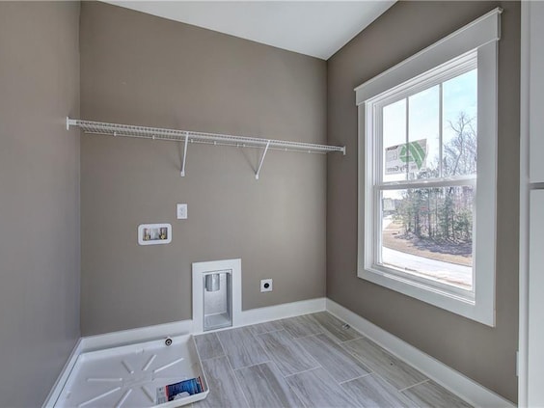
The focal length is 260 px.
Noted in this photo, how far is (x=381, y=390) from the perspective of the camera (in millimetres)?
1563

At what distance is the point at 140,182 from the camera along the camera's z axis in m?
1.99

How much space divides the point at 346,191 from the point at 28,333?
2.29 metres

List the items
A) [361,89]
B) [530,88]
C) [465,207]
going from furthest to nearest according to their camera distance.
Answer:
[361,89], [465,207], [530,88]

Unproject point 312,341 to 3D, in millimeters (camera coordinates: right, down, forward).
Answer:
(323, 1093, 2088)

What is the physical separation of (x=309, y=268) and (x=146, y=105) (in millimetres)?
2057

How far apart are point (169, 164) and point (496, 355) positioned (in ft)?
7.75

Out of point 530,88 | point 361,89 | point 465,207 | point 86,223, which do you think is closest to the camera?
point 530,88

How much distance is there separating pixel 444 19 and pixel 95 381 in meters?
3.06

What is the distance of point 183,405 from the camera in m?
1.42

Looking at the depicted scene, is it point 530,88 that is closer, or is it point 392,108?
point 530,88

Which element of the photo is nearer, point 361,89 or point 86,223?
point 86,223

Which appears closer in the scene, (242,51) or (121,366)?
(121,366)

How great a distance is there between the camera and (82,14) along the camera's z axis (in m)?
1.86

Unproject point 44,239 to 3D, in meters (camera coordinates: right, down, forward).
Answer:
(-1.11, 0.17, 1.26)

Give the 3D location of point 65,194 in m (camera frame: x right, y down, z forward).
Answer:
(-1.24, -0.06, 1.55)

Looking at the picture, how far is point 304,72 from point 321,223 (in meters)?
1.52

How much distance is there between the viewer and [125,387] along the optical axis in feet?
5.03

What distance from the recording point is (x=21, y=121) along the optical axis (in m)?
1.04

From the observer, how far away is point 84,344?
184cm

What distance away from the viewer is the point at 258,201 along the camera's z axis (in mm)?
2406

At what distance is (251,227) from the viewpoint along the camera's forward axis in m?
2.38

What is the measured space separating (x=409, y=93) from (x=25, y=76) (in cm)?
219
